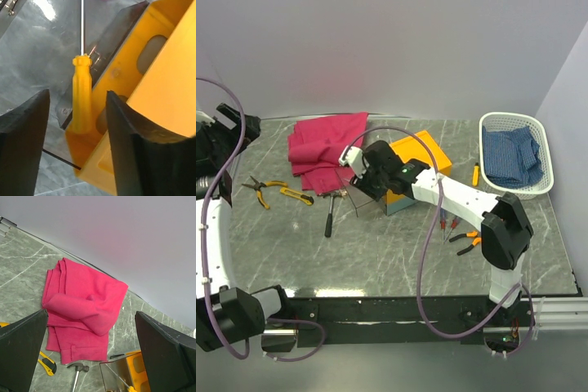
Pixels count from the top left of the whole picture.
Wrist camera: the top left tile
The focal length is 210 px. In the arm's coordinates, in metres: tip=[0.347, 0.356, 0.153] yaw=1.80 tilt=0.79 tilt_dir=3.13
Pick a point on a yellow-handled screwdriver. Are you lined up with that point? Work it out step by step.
Yellow-handled screwdriver: at (81, 86)
Going straight down, the gripper lands at: (58, 71)
Offset right in the picture ≈ 0.011 m
Offset up in the picture ≈ -0.001 m
Picture right, in the arm's axes = (cos(yaw), sin(yaw)) = (cos(1.80), sin(1.80)) = (-0.227, 0.974)
Picture up, in the arm's axes = (-sin(yaw), cos(yaw)) = (-0.974, -0.227)
Move = offset right × picture right + offset up × picture up = 0.011 × (-0.227, 0.974) + (-0.001) × (-0.974, -0.227) = (-0.002, 0.011) m
Goal = tip + move = (0.347, 0.356) + (-0.002, 0.011) = (0.345, 0.367) m
Length of the move = √((-0.002)² + 0.011²) = 0.011 m
Lined up (within 0.02 m)? 0.011 < 0.02, so yes
